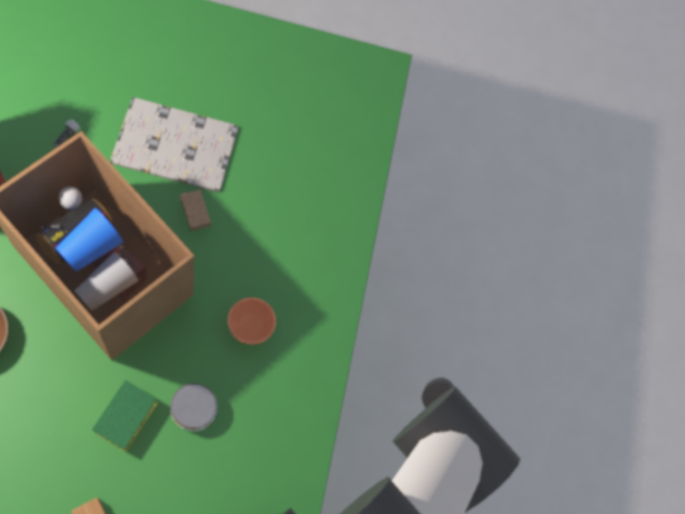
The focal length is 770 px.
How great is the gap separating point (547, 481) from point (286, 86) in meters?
1.439

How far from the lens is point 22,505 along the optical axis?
128.1 centimetres

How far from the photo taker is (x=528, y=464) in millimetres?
2335

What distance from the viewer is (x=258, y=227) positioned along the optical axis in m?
1.545

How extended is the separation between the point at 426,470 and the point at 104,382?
2.804ft

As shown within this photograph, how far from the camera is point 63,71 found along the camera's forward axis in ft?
5.200

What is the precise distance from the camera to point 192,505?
4.383ft

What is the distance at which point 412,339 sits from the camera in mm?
2404

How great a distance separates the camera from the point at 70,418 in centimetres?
134.7

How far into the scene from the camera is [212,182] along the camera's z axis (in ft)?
5.087

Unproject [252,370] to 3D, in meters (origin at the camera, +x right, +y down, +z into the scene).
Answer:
(-0.172, 0.216, 1.441)

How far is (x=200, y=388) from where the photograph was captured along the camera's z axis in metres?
1.376

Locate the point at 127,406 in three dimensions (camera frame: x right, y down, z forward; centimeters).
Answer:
(-38.6, 26.7, 134.1)

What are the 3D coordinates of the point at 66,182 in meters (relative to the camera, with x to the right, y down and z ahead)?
(-0.511, -0.139, 1.392)

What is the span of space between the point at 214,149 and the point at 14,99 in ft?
1.386
